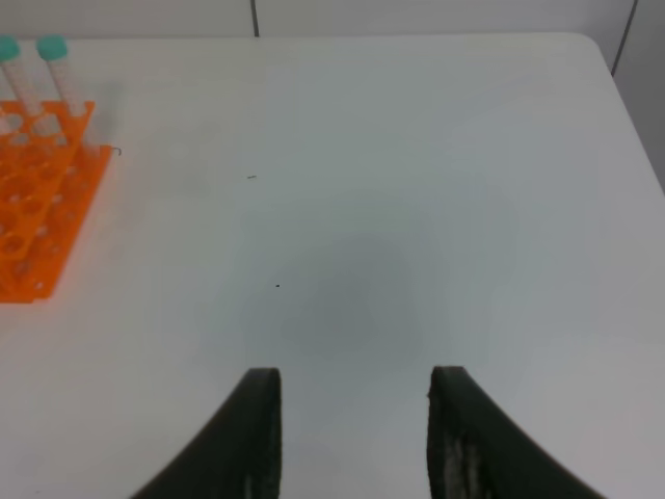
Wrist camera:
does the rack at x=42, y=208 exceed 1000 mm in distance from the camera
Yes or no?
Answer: No.
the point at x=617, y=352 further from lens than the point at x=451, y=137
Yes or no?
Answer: No.
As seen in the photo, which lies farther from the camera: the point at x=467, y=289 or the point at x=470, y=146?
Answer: The point at x=470, y=146.
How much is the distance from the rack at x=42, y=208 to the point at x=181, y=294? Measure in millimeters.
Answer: 116 mm.
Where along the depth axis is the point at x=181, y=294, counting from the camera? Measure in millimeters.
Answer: 465 mm.
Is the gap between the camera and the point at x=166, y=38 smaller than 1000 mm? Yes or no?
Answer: Yes.
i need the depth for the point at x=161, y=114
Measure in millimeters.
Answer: 611 mm.
